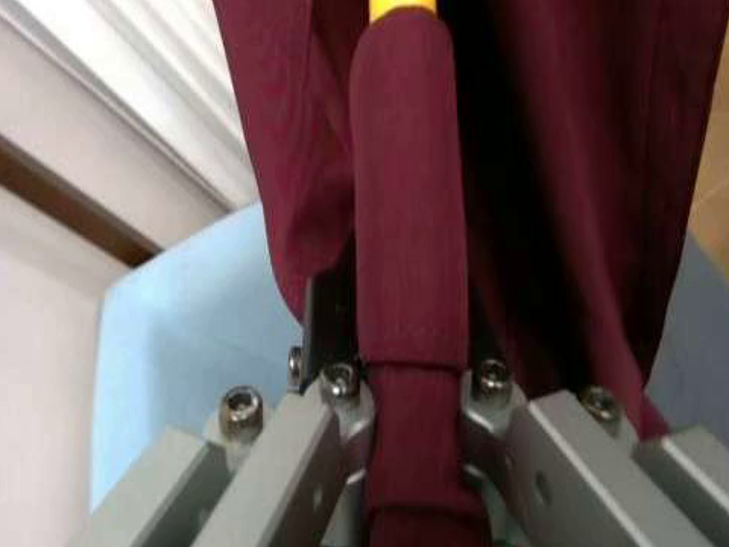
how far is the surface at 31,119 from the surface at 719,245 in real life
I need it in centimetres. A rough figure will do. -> Approx. 129 cm
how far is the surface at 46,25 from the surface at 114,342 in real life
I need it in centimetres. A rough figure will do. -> Approx. 54 cm
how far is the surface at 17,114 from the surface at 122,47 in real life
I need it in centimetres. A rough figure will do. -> Approx. 26 cm
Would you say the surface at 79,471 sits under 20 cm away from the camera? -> Nope
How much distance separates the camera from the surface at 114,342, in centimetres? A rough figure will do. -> Approx. 68 cm
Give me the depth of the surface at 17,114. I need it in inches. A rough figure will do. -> Approx. 31 in
